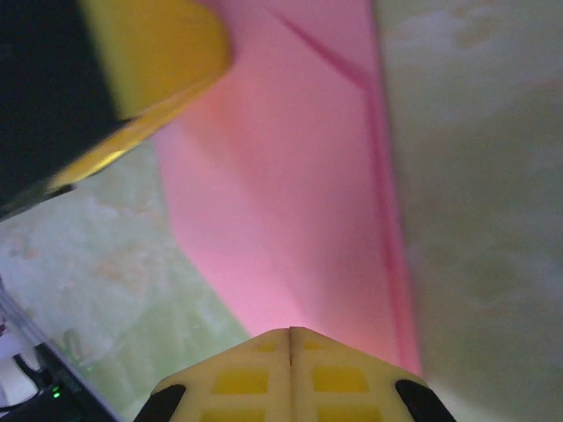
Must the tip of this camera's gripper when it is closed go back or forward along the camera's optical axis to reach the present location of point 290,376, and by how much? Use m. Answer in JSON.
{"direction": "back", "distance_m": 0.027}

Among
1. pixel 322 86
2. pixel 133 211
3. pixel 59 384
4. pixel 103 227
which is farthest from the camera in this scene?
pixel 59 384

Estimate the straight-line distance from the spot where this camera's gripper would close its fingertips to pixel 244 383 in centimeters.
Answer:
2.3

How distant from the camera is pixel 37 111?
7.3cm

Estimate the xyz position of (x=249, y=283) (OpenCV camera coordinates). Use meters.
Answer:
(-0.013, 0.027, 0.126)

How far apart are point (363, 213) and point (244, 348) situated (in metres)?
0.044

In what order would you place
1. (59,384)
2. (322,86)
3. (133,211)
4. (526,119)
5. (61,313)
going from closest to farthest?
(526,119) < (322,86) < (133,211) < (61,313) < (59,384)

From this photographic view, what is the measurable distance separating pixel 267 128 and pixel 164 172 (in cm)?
6.2

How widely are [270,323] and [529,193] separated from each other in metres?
0.091

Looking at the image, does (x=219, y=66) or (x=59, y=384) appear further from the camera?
(x=59, y=384)

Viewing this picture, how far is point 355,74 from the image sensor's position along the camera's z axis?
80 mm

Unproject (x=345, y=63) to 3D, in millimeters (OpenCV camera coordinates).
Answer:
(15, -35, 81)

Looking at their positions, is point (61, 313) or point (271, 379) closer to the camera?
point (271, 379)

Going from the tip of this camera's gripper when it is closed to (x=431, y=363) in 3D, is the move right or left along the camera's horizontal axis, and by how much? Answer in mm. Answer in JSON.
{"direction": "right", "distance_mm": 37}

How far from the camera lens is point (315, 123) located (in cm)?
9.0

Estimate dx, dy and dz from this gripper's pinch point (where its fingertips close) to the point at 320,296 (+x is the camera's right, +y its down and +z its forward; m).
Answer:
(0.010, -0.010, 0.013)

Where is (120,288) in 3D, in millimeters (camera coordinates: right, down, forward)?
(-99, 47, 207)

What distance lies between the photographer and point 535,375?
73 mm

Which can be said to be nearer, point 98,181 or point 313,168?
point 313,168

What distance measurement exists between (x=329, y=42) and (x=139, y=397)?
26.2 centimetres

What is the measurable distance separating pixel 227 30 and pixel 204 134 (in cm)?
3.5

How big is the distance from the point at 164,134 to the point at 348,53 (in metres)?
0.083

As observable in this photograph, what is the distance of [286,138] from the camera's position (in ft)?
0.320

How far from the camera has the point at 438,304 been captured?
0.271 feet

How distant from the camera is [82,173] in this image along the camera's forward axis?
100 millimetres

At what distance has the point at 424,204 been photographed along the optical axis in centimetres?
7.8

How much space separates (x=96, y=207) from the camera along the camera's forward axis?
19.6cm
